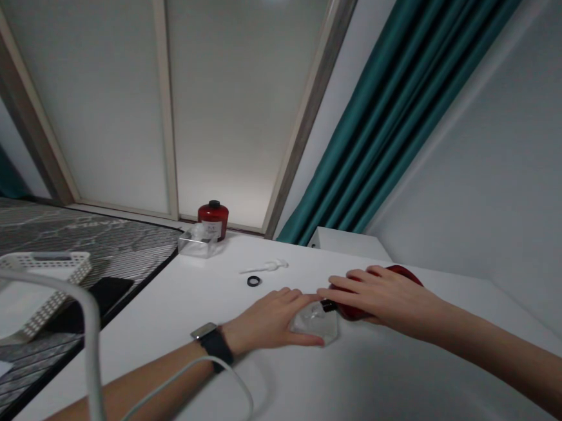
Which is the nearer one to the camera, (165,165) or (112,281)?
(112,281)

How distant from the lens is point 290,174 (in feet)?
4.172

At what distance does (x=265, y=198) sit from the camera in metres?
1.717

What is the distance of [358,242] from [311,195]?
0.481 m

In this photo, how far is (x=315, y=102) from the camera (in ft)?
3.350

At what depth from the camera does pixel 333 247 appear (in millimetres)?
1149

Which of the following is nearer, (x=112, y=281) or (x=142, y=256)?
(x=112, y=281)

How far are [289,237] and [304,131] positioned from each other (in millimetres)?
916

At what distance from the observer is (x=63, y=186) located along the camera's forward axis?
173.0 centimetres

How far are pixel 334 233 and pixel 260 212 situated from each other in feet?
2.335

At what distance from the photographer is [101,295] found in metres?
0.537

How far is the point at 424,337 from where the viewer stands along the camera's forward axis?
214 millimetres

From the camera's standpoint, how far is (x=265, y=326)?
28.8 cm

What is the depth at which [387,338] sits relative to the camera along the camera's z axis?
367 mm

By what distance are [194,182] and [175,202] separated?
0.356 meters

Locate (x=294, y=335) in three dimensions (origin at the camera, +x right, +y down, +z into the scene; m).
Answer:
(0.021, 0.247, 0.294)

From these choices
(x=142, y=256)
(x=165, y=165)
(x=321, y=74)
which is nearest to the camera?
(x=142, y=256)

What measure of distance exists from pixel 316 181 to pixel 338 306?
39.31 inches

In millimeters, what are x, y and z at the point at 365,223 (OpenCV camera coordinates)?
(565, 112, 1337)

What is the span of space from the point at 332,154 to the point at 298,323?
1.018 metres

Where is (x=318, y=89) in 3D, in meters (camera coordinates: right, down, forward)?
(0.180, -0.768, 0.987)

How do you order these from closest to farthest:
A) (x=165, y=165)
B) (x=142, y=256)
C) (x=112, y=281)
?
1. (x=112, y=281)
2. (x=142, y=256)
3. (x=165, y=165)
